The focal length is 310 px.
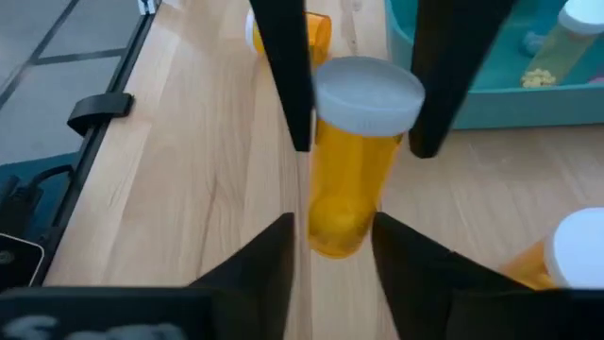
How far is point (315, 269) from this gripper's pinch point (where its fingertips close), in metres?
0.086

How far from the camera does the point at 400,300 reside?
8.2cm

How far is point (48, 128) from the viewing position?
1.522 metres

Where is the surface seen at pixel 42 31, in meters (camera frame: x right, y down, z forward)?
(-1.778, -0.955, 2.067)

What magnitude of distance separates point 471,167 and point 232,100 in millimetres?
197

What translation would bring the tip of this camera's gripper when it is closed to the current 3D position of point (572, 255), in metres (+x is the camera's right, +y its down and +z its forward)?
(0.088, 0.012, 0.001)

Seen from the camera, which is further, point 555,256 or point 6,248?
point 6,248

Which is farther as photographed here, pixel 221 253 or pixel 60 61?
pixel 60 61

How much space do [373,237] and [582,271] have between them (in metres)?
0.076

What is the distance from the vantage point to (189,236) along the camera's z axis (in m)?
0.208

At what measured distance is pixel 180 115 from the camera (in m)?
0.270

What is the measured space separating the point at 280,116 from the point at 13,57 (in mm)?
2587

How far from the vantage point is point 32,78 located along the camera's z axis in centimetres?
178.6

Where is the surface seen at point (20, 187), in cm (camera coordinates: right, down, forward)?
(-19.7, 1.1, 21.0)

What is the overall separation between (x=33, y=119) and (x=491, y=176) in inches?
81.95

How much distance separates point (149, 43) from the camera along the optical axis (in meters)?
0.336

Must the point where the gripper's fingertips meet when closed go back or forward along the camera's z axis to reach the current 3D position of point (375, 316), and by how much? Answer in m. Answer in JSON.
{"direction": "forward", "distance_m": 0.058}

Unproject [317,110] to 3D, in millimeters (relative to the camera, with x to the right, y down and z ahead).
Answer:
(3, -14, 70)

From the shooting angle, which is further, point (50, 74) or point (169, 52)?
point (50, 74)

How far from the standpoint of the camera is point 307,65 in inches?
2.60

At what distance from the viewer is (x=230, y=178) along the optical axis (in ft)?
0.749

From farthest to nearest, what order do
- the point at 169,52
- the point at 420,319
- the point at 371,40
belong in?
the point at 169,52 > the point at 371,40 > the point at 420,319

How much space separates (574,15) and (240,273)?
231 mm

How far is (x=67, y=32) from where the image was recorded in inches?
79.56

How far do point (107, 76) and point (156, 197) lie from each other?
6.021 ft

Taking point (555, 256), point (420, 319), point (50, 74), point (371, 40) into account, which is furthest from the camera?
point (50, 74)

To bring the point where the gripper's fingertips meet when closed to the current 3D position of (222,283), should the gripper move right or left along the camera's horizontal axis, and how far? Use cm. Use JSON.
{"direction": "left", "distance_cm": 2.6}
